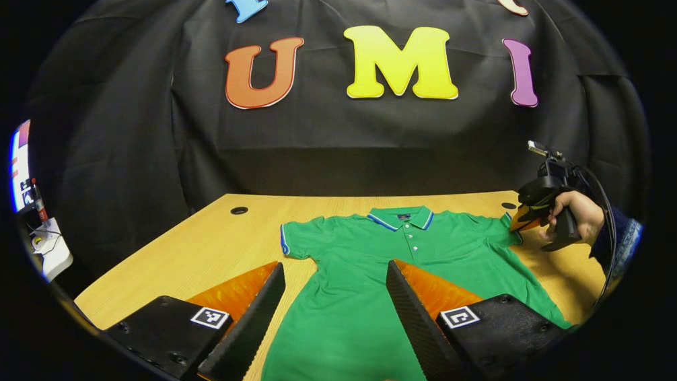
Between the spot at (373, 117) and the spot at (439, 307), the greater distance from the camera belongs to the spot at (373, 117).
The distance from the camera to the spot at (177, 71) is 55.3 centimeters.
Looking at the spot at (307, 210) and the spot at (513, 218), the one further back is the spot at (307, 210).
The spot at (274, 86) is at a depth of 58.9 centimeters.
